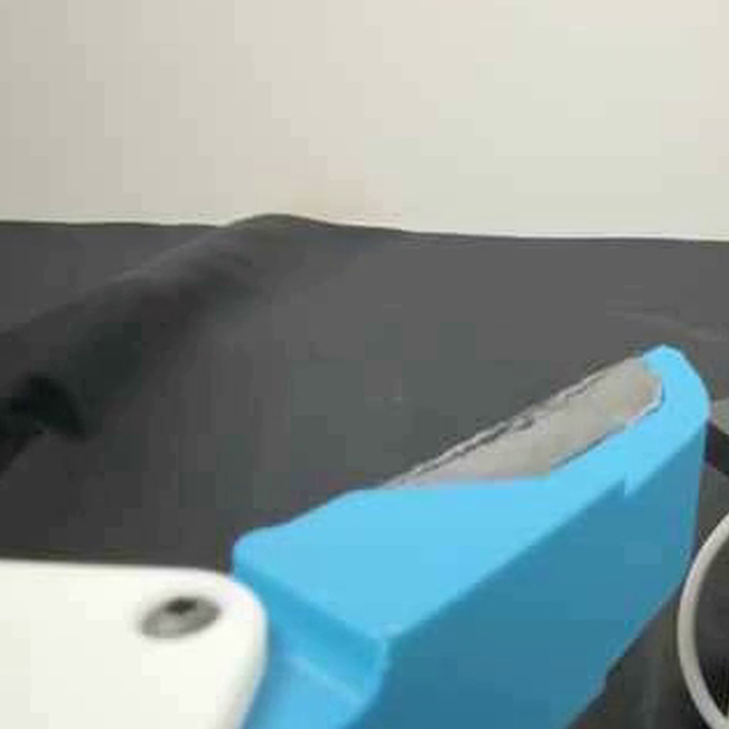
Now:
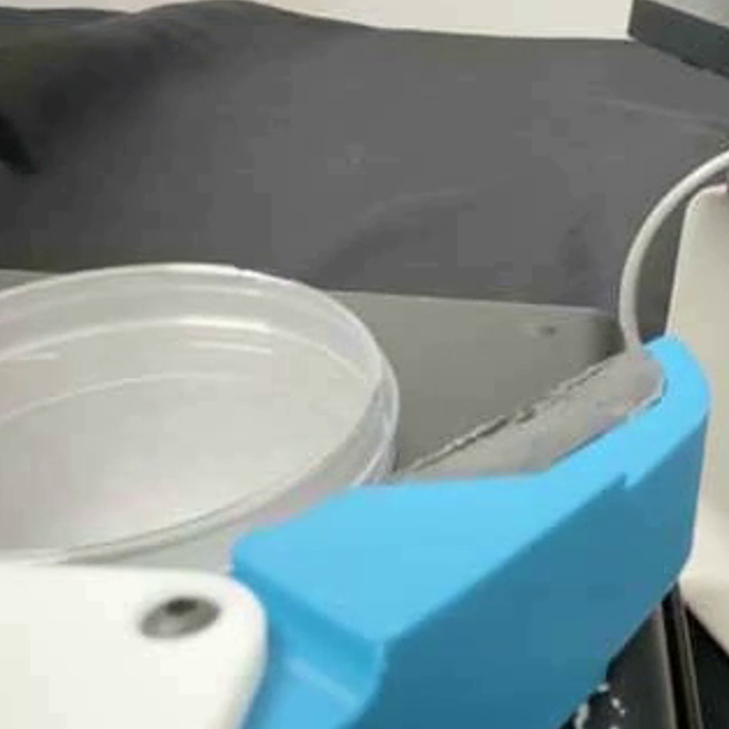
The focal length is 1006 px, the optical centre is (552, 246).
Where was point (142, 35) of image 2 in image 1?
[189, 274]
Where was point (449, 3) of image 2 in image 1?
[482, 208]
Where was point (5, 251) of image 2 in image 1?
[59, 543]
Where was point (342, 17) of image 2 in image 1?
[379, 223]
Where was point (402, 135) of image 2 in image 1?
[443, 371]
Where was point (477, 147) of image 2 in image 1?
[517, 383]
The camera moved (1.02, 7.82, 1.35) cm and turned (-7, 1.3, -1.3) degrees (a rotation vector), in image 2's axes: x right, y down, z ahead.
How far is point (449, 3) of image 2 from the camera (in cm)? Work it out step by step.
In image 1: (482, 208)
Lens distortion: small
Without the rotation = (482, 208) rotated by (7, -1.3, 1.3) degrees = (460, 82)
Disparity in y = 82 - 3 = 79 px
Pixels from centre = 82 - 246 = -164 px
Depth = (focal length × move down - pixels from centre × move ahead) / disparity = (1006 × 7.82 - (-164) × 1.35) / 79 = (7866.92 - (-221.4)) / 79 = 8088.32 / 79 = 102.4 cm
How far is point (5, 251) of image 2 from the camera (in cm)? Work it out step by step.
In image 1: (59, 543)
Lens distortion: too large to triangulate
Depth ≈ 50.9 cm
